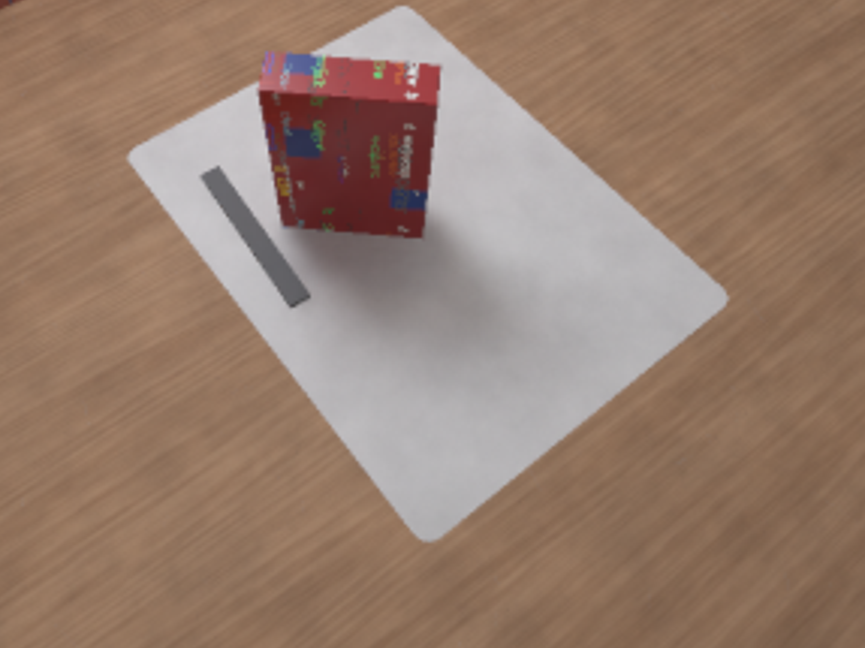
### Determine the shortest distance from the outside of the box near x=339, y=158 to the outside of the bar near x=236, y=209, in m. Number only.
0.015

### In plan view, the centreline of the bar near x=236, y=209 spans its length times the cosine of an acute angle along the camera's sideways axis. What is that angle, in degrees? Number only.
54

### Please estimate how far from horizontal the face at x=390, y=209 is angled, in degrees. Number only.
90

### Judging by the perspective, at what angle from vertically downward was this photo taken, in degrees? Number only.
27

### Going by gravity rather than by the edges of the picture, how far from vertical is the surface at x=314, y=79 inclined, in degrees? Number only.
88

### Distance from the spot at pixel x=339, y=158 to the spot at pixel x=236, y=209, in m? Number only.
0.135

